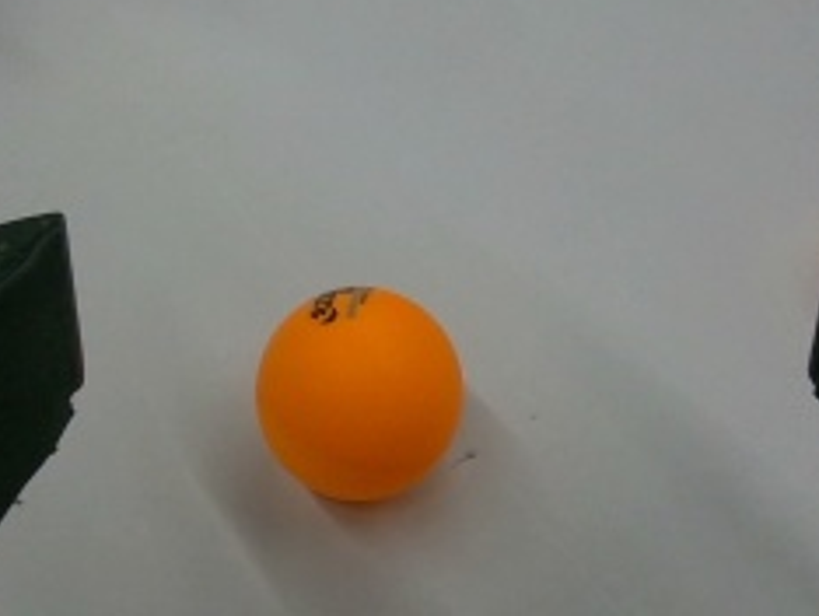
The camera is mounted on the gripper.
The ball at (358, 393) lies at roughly 5.2 in from the camera.
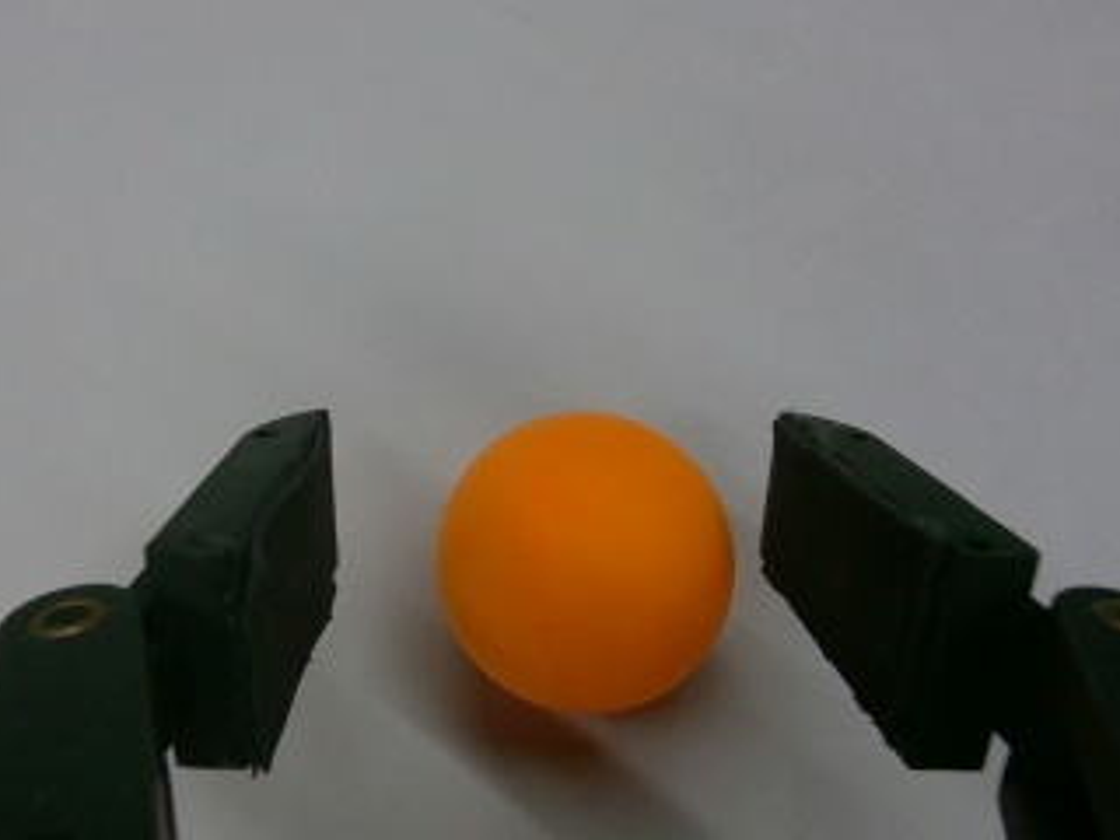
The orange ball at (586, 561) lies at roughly 3.4 in from the camera.
